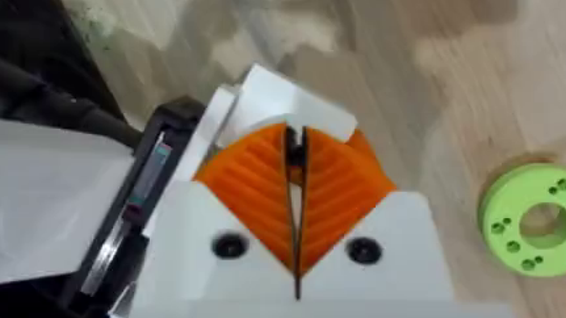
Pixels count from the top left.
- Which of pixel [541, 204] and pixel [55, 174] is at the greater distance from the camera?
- Pixel [541, 204]
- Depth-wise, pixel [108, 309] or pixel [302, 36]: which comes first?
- Pixel [108, 309]
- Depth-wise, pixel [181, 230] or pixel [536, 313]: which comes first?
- Pixel [181, 230]
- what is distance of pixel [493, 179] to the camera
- 37.0 centimetres
